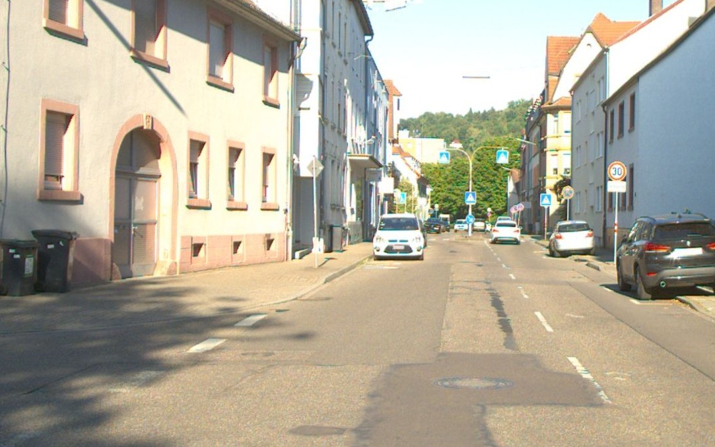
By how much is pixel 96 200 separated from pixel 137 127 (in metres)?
2.33

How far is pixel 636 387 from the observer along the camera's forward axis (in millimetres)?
9810

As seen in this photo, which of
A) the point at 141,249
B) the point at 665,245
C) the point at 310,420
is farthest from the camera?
the point at 141,249

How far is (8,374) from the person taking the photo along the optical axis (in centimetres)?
1062

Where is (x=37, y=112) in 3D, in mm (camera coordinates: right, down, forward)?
(-5736, -1914, 19804)

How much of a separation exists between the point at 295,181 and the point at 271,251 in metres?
5.80

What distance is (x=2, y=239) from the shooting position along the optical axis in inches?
735

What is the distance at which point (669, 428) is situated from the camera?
8081 millimetres

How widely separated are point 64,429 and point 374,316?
9040mm

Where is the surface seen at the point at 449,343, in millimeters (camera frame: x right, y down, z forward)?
(1150, 1439, 13341)

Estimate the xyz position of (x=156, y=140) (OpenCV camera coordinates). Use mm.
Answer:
(-4586, -1821, 24940)

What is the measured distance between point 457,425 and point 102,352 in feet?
18.3

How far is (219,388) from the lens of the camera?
968cm

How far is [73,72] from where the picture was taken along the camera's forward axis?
823 inches

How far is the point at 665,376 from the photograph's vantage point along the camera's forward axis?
425 inches

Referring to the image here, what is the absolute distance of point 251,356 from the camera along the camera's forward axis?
39.7 feet

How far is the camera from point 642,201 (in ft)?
140

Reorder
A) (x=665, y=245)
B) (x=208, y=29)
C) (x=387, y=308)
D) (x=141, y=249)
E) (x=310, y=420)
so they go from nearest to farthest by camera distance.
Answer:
1. (x=310, y=420)
2. (x=387, y=308)
3. (x=665, y=245)
4. (x=141, y=249)
5. (x=208, y=29)

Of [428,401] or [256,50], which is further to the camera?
[256,50]

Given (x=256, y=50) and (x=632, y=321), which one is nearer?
(x=632, y=321)

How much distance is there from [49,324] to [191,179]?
448 inches

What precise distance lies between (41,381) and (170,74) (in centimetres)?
1552

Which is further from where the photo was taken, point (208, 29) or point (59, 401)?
point (208, 29)
